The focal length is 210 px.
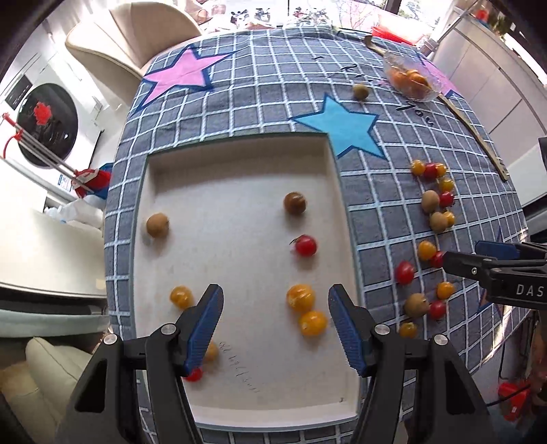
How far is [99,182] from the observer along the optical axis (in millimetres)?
692

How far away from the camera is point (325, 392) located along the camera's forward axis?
16.2cm

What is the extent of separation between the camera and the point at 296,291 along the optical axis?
0.170 m

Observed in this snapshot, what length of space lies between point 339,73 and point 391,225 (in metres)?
0.275

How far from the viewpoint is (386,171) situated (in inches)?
8.80

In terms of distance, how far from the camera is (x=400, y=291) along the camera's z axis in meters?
0.188

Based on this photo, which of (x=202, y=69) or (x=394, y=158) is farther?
(x=202, y=69)

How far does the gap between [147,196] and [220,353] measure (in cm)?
18.2

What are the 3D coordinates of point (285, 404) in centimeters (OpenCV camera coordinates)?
(1.0, 17.0, 15.9)

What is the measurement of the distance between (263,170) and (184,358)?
0.197 metres

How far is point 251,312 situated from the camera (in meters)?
0.184

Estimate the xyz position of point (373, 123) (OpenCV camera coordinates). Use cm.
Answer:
(13.7, -15.3, 24.4)

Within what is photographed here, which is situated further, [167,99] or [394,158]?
[167,99]

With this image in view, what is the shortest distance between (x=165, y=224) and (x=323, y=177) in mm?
173

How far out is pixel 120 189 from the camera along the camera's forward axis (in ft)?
0.733

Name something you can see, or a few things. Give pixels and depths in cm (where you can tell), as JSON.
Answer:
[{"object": "red tomato", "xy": [195, 375]}, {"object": "white tray", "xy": [239, 184], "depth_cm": 21.8}, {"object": "grey checked cloth", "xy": [260, 102], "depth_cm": 25.4}]

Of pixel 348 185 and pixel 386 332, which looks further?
pixel 348 185

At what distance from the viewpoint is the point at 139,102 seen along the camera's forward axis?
0.888ft
